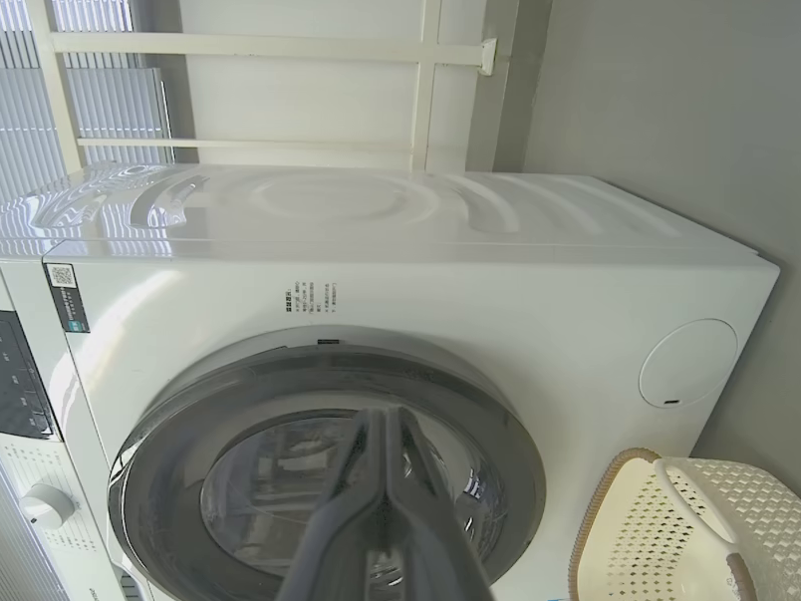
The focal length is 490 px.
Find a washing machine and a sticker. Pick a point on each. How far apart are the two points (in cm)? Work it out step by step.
Washing machine: at (185, 309), depth ~ 41.2 cm
Sticker: at (62, 279), depth ~ 39.7 cm
Difference across the image ~ 10.1 cm
Depth difference = 41.2 - 39.7 = 1.5 cm
Total distance = sqrt(difference across the image**2 + depth difference**2) = sqrt(10.1**2 + 1.5**2) = 10.2 cm
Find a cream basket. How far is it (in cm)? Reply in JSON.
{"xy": [676, 553], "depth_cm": 58.5}
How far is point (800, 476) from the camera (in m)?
0.434
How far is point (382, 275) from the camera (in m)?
0.408
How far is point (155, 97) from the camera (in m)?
1.015
